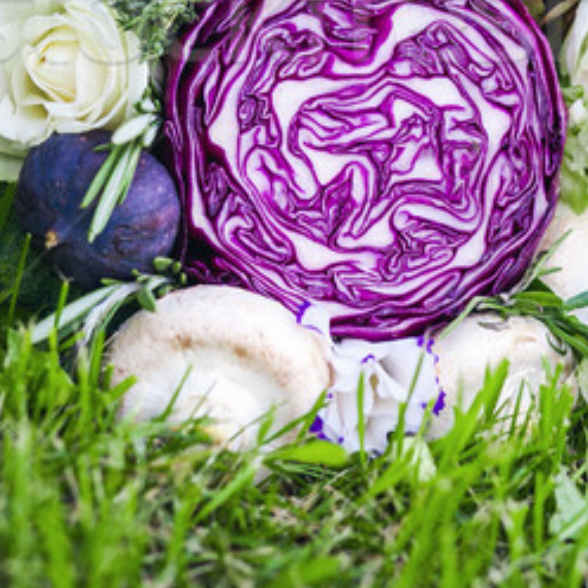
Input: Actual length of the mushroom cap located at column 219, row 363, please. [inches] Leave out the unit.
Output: 2.6
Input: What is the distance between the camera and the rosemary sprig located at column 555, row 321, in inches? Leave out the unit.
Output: 26.6
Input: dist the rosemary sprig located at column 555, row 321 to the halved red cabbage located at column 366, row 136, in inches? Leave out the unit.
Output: 3.6
